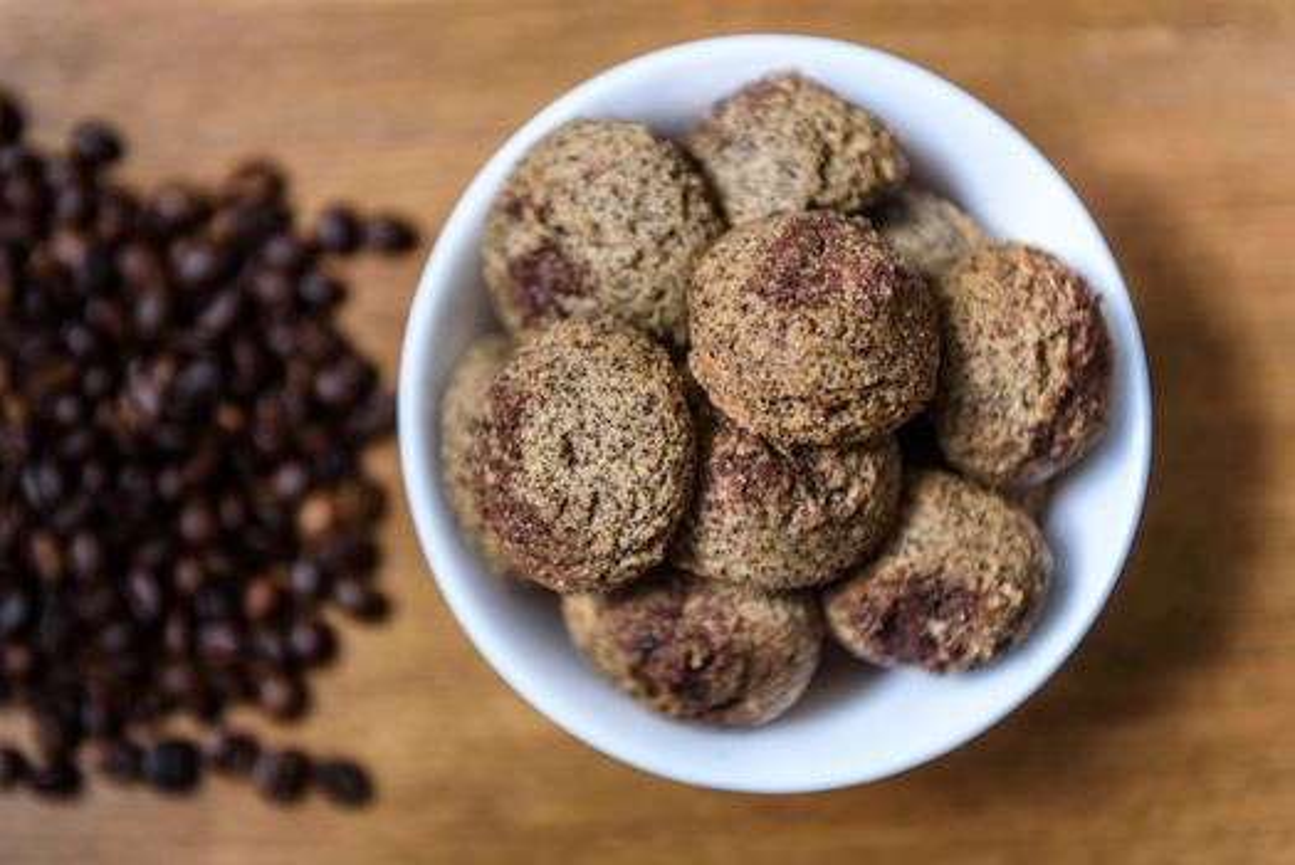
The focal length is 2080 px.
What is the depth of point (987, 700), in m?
0.356
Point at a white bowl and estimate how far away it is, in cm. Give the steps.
Location: (846, 688)
Edges: (720, 784), (868, 50)
Size in the image = √((868 - 720)² + (784 - 50)²) = 749 px
Real size ≈ 13.1 cm
Distance from the camera = focal length × real size / size in the image = 2080 × 13.1 / 749 = 36.4 cm
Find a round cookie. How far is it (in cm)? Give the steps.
Location: (584, 455)
Edges: (572, 589), (596, 322)
Size in the image = √((596 - 572)² + (589 - 322)²) = 268 px
Real size ≈ 4.3 cm
Distance from the camera = focal length × real size / size in the image = 2080 × 4.3 / 268 = 33.4 cm
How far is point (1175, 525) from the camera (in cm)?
42.7
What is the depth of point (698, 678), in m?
0.351
